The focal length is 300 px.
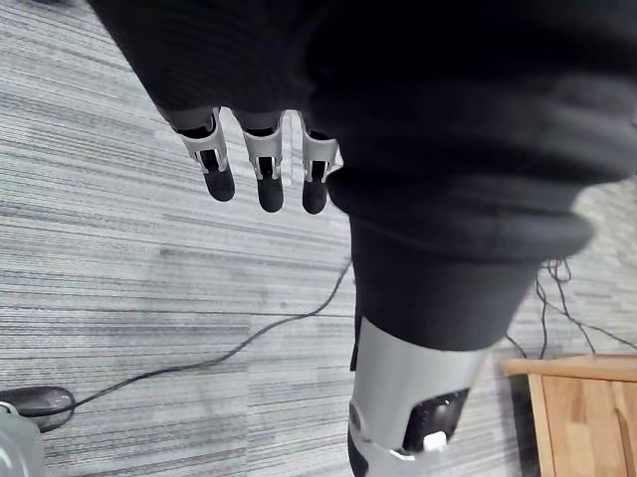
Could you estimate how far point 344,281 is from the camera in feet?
2.442

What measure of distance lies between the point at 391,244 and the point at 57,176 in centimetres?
68.1

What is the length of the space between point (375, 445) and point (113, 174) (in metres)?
0.655

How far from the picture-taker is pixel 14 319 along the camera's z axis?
0.466m

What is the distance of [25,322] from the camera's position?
471 millimetres

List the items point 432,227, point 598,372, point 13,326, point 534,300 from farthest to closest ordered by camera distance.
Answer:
point 534,300 > point 598,372 > point 13,326 > point 432,227

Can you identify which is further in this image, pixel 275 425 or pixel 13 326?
pixel 275 425

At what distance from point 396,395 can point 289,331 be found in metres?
0.593

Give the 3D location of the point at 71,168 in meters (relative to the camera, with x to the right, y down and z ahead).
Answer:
(-0.455, -0.144, 0.537)

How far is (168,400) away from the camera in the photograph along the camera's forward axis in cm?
53.6

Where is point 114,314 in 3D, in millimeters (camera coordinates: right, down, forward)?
(-367, 115, 524)

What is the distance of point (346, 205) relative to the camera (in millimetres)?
69

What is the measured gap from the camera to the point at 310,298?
692 millimetres

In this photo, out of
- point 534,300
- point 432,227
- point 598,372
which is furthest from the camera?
point 534,300

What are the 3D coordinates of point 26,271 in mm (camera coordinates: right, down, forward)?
(-485, 37, 485)

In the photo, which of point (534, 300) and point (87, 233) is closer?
point (87, 233)

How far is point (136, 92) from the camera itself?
60.8cm

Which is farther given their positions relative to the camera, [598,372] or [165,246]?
[598,372]

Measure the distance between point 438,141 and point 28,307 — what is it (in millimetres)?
661

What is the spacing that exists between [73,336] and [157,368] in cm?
14.1

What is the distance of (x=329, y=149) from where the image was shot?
0.133 m

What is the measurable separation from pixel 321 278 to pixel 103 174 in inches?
18.96

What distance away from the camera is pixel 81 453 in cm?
46.7
